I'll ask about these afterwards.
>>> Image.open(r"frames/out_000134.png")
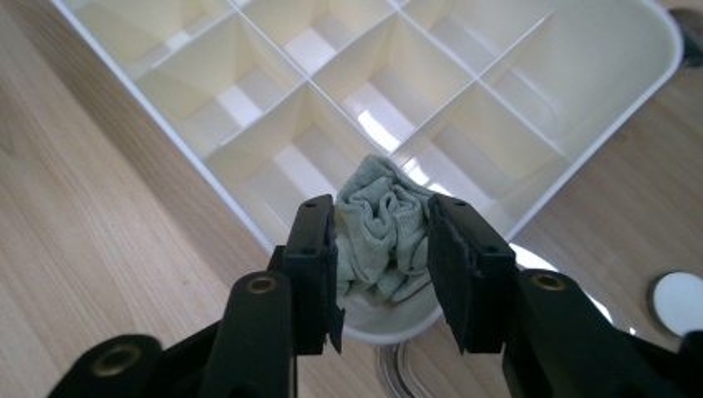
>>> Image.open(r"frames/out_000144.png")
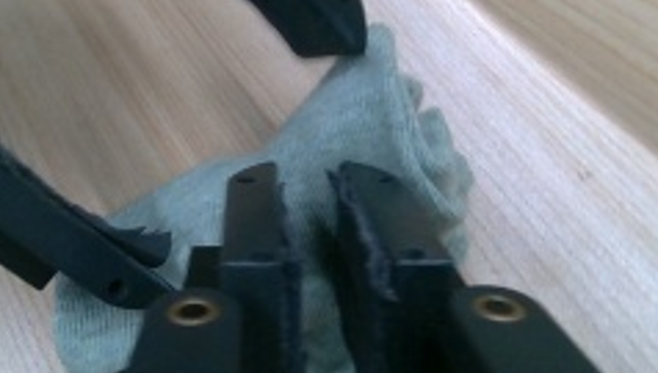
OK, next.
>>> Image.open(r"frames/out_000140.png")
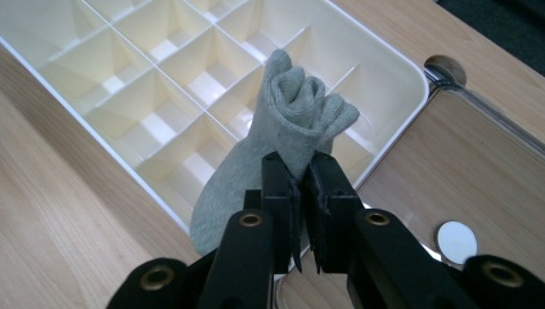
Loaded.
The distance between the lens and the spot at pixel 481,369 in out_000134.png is 19.2cm.
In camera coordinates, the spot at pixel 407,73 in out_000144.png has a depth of 15.6cm.
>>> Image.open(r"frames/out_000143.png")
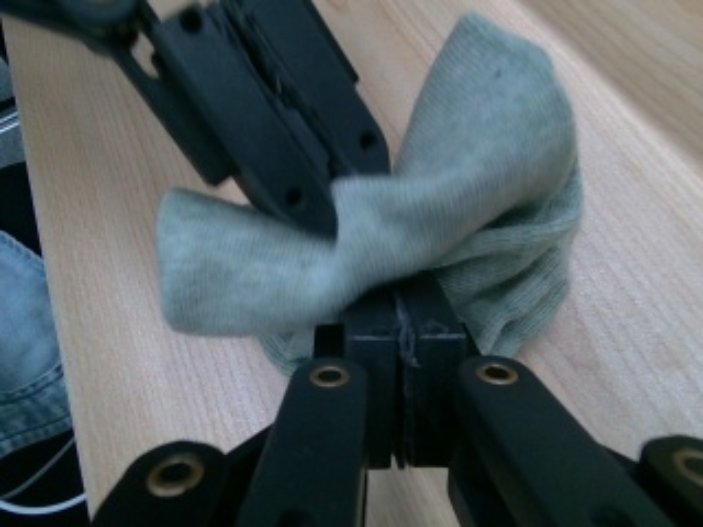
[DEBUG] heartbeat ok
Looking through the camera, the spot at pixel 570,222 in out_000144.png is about 13.8cm away.
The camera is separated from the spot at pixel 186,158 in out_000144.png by 15.1cm.
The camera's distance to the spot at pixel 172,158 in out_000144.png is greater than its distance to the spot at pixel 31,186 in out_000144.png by 6.5cm.
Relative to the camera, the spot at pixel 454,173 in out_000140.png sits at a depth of 26.7cm.
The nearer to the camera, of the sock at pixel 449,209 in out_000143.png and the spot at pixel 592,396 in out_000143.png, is the sock at pixel 449,209 in out_000143.png.
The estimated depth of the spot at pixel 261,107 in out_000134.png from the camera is 22.9cm.
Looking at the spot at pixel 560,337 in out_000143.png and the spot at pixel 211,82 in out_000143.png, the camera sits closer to the spot at pixel 211,82 in out_000143.png.
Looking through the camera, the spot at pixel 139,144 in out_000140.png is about 24.6cm away.
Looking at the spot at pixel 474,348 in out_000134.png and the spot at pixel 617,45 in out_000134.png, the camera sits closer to the spot at pixel 474,348 in out_000134.png.
